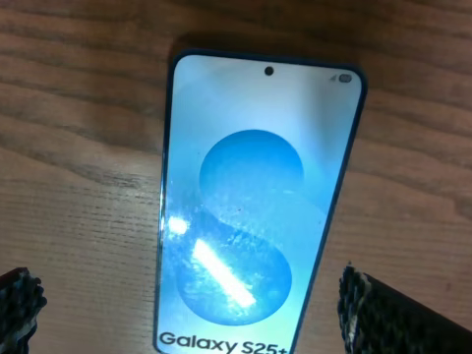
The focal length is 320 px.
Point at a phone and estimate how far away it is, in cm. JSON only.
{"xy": [264, 111], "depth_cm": 12.3}
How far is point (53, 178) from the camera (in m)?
0.146
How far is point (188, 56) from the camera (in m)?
0.118
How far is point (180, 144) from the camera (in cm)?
12.9
